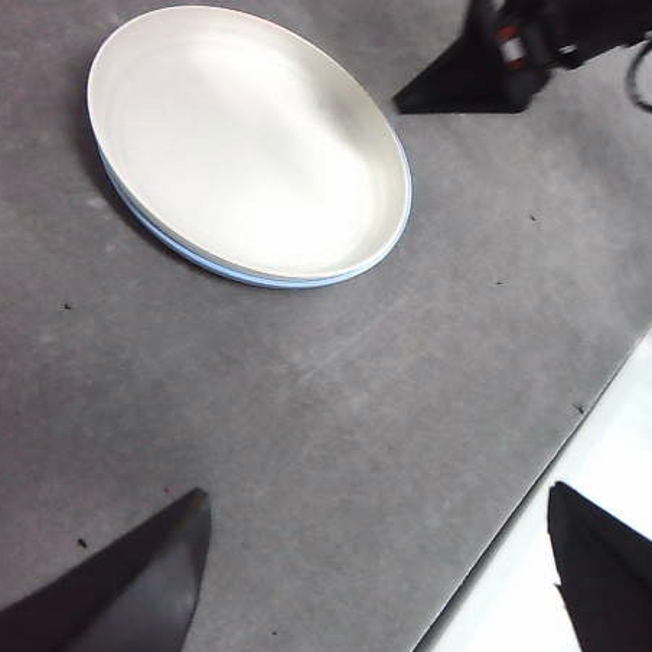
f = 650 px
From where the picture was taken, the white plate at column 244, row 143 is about 43.7cm away.
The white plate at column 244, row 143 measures 21.0cm across.
